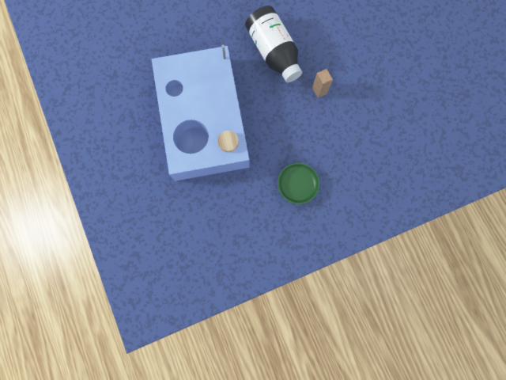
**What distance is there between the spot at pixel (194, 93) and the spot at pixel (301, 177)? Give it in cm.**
21 cm

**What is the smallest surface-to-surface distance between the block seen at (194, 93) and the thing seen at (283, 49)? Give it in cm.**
5 cm

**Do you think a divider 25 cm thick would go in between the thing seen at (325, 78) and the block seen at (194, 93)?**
no

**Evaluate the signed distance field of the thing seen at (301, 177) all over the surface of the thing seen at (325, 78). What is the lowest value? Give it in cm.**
12 cm

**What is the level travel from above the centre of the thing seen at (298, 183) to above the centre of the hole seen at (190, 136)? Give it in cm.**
18 cm

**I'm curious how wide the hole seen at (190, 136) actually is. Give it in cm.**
5 cm

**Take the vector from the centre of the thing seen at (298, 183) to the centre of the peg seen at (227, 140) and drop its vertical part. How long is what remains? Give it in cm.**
12 cm

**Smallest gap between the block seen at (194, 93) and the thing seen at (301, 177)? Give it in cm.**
5 cm

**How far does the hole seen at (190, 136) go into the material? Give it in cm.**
4 cm

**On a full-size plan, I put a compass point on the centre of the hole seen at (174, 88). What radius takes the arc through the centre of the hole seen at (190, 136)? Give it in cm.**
8 cm

